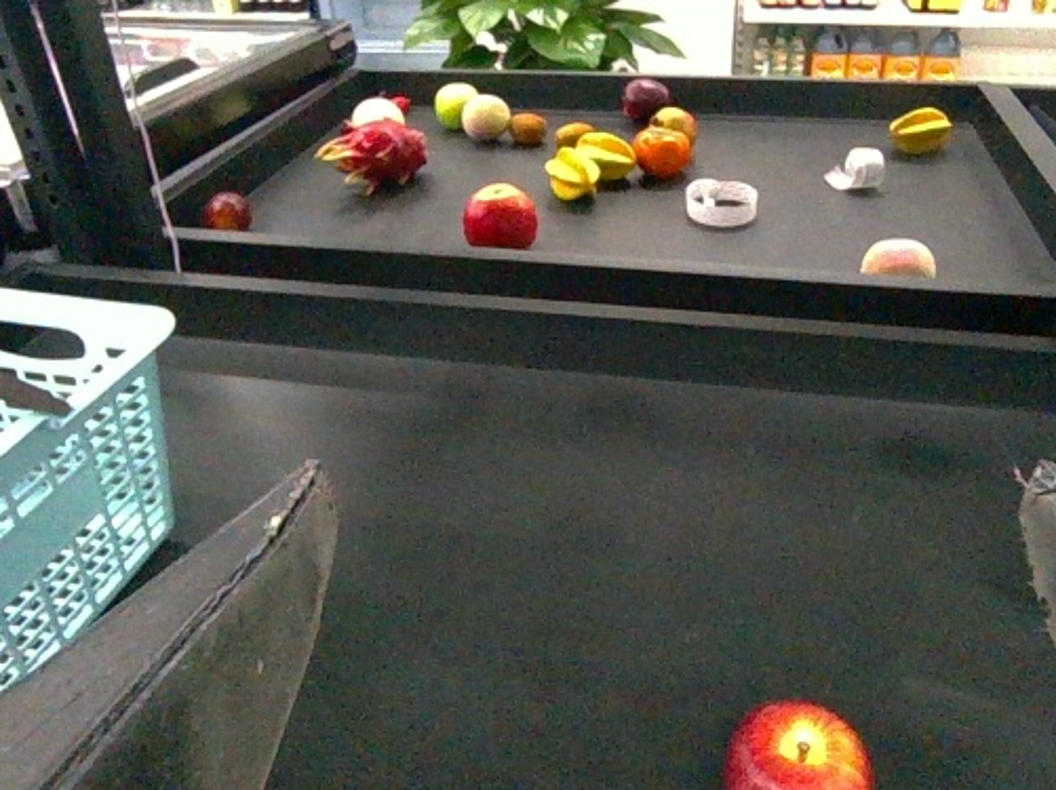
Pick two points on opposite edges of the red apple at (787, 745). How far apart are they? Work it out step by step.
Physical span ≈ 7.2 cm
Edge pixels: (730, 745), (863, 745)
Apparent span = 863 − 730 = 133 px
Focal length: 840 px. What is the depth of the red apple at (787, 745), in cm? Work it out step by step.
Depth = focal length × physical span ÷ apparent span = 840 × 7.2 ÷ 133 = 45.5 cm
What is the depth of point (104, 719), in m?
0.06
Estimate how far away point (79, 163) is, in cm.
91.4
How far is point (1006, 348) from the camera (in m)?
0.75
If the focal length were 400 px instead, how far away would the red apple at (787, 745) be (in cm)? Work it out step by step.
Depth = focal length × physical span ÷ apparent span = 400 × 7.2 ÷ 133 = 21.7 cm
